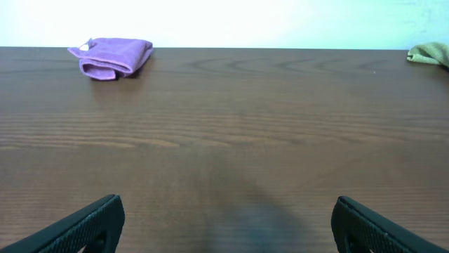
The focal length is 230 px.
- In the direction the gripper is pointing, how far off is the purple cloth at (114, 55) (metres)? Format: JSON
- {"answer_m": 0.383}
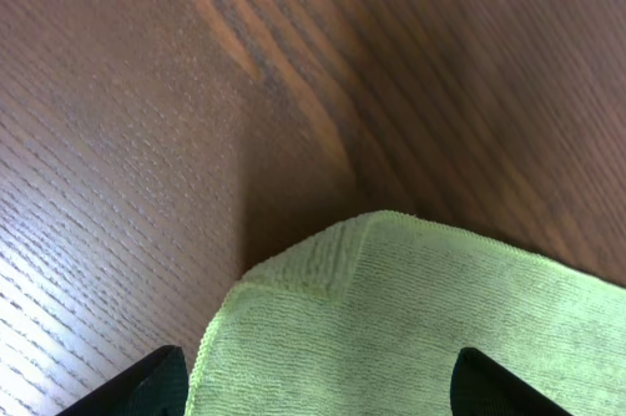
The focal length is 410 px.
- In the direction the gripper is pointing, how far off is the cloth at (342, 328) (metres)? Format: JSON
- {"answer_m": 0.075}
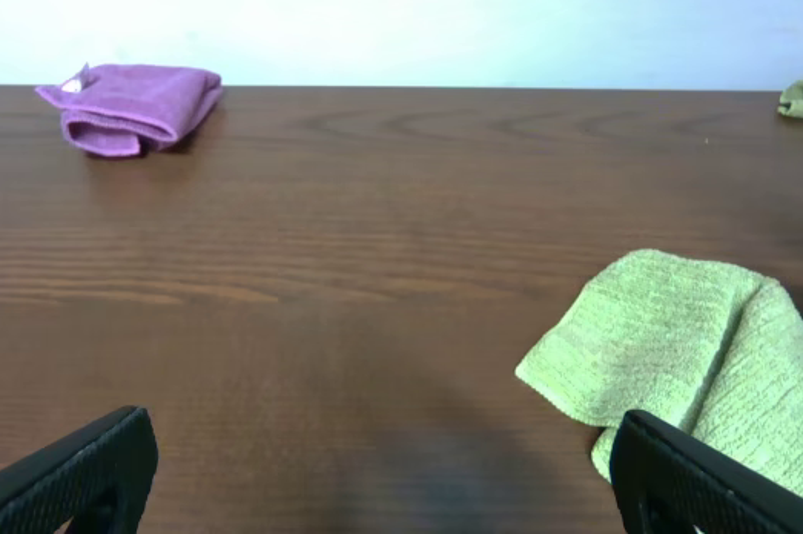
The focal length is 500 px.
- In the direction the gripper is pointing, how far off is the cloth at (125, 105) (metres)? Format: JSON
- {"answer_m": 0.379}
